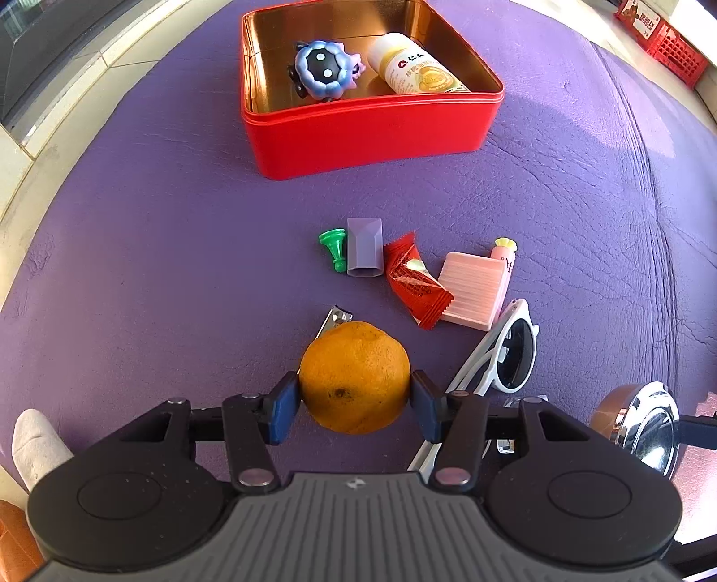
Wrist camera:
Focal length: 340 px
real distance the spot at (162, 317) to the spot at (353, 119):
170 millimetres
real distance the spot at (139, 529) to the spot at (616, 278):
308 millimetres
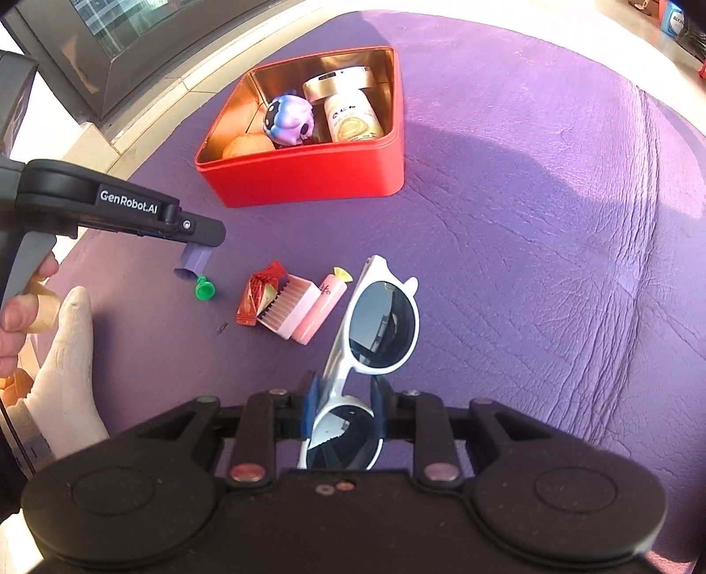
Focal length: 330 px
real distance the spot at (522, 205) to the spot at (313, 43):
457 millimetres
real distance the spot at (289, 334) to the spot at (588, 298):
217 millimetres
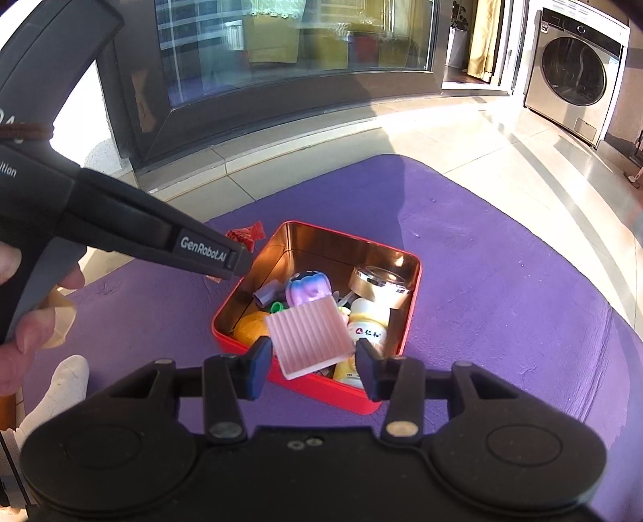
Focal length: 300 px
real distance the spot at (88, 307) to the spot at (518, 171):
1027 millimetres
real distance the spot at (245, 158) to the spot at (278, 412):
514 millimetres
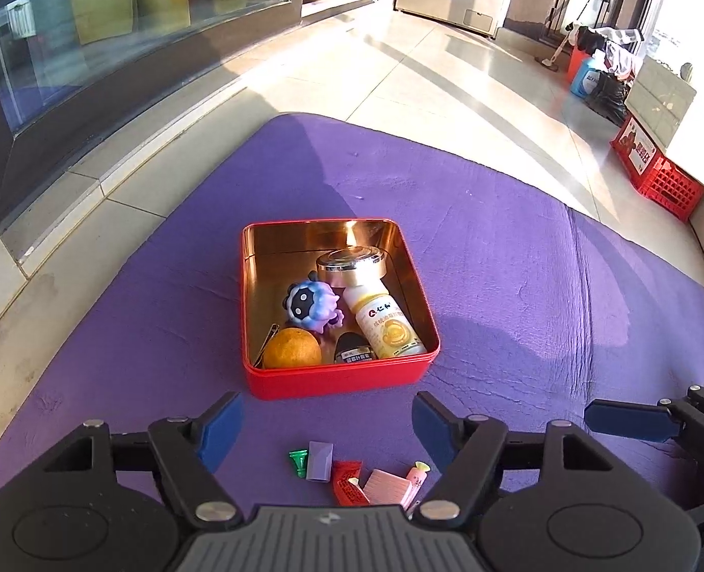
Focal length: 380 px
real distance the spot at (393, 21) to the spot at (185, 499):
1915 millimetres
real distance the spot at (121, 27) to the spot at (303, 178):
513 millimetres
